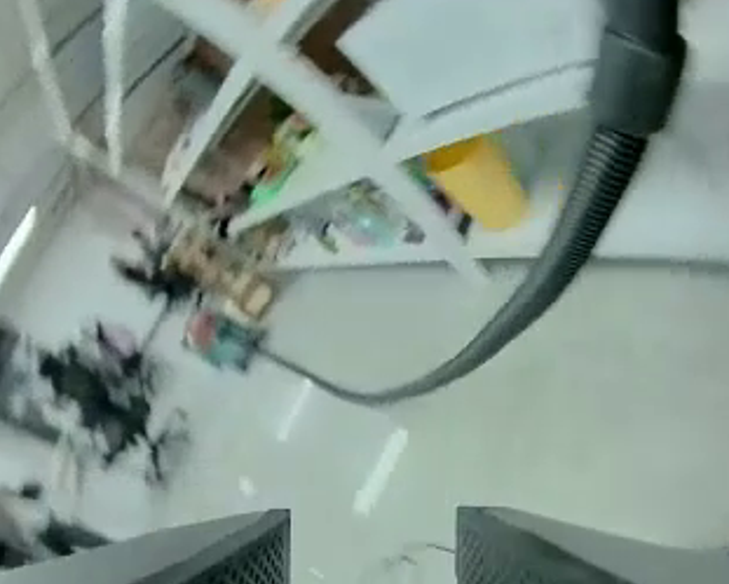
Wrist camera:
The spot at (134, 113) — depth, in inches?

I'd estimate 67.4 in.

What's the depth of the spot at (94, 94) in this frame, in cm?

About 199.4 cm.

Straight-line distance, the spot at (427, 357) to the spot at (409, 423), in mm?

Roughly 252 mm.

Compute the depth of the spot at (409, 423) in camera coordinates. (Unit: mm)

Its depth is about 1137 mm.

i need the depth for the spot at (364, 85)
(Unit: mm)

Estimated at 1530 mm.

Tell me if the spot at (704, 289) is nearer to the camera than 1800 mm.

Yes

